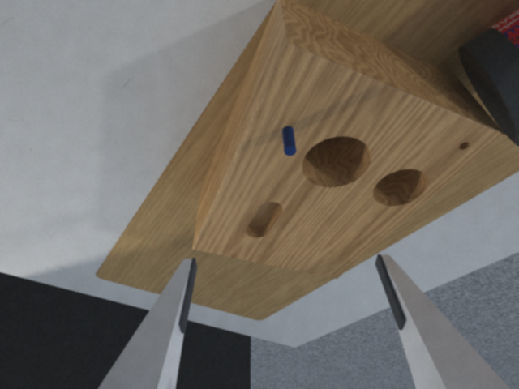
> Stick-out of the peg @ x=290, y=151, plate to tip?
Around 1.6 cm.
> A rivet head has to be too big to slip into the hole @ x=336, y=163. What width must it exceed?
Around 3.8 cm.
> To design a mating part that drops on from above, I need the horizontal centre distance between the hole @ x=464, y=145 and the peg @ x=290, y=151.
Around 9.6 cm.
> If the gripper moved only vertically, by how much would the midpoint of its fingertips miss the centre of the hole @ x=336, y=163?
Around 3.4 cm.
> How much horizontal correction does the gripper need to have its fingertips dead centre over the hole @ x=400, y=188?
Around 7.3 cm.
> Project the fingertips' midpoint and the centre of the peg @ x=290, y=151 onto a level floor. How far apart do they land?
Around 3.8 cm.
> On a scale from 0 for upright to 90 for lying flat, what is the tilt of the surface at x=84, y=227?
Around 90 deg.
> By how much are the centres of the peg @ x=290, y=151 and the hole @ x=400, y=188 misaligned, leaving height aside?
Around 8.3 cm.
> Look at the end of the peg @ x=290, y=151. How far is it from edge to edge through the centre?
Around 0.6 cm.
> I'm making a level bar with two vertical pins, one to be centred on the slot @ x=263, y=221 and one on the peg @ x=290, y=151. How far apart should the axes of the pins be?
Around 7.5 cm.
